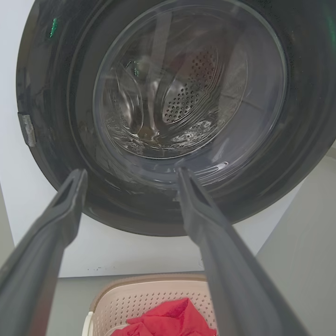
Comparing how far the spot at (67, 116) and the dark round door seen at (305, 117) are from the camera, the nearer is the spot at (67, 116).
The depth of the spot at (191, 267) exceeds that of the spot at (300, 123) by two hundred fifty-one millimetres.
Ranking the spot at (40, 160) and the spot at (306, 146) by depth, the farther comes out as the spot at (306, 146).
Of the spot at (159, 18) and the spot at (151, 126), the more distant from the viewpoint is the spot at (151, 126).
